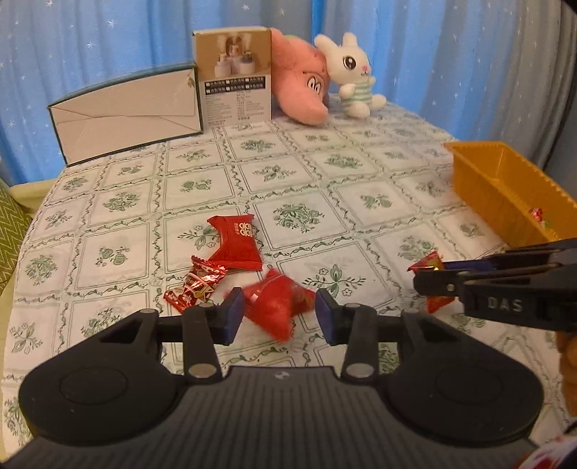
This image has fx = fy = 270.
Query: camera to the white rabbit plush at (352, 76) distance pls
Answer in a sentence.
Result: I'd say 18.0in.
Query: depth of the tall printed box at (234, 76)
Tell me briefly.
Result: Roughly 16.3in from the viewpoint.
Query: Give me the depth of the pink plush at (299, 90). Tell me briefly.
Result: Depth: 17.9in.
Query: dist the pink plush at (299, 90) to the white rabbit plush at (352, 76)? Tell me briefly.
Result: Roughly 4.5in in a straight line.
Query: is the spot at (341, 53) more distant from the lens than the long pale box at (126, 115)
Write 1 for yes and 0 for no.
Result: 1
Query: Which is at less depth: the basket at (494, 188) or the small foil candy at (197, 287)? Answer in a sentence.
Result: The small foil candy is closest.
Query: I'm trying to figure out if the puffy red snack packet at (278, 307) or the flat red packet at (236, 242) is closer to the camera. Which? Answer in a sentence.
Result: The puffy red snack packet is nearer the lens.
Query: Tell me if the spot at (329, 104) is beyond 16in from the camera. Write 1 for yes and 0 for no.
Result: 1
